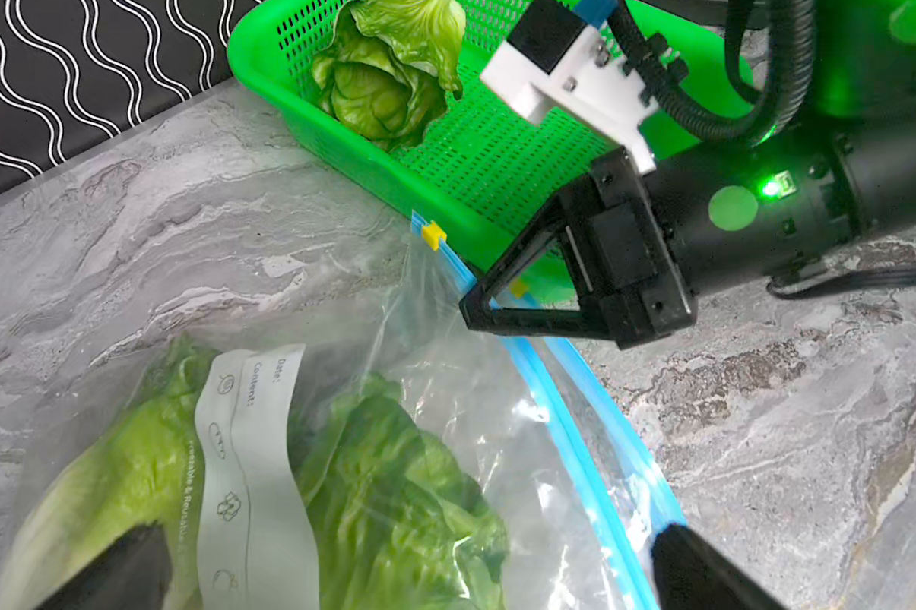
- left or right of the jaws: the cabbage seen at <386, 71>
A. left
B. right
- A. left
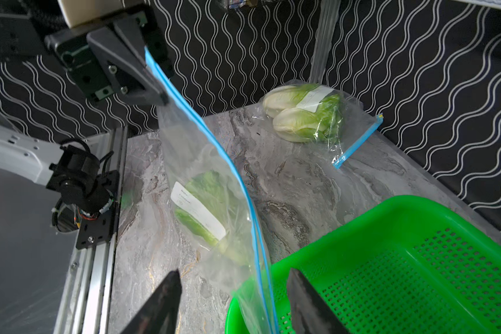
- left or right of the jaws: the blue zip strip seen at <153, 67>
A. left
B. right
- A. left
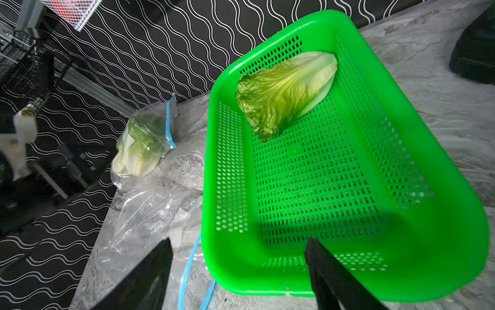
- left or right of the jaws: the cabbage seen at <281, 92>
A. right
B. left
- A. right
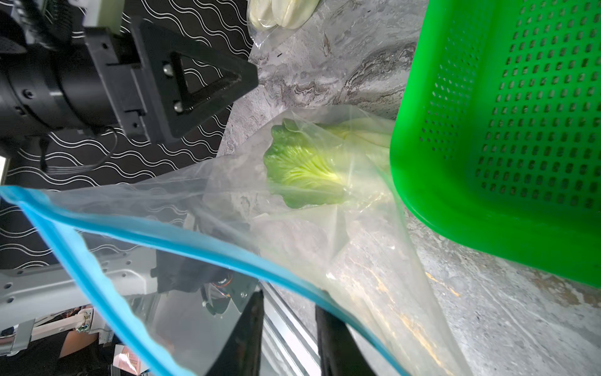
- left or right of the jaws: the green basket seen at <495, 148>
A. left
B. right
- B. right
